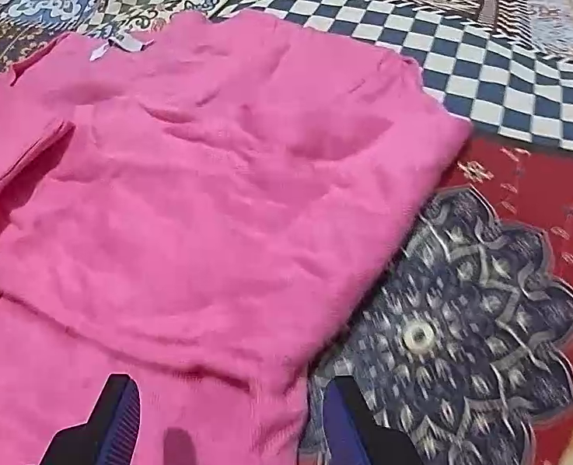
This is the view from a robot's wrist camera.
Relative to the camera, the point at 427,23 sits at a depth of 10 inches.
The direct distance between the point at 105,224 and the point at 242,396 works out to 3 inches.
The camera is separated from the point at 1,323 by 6 inches.
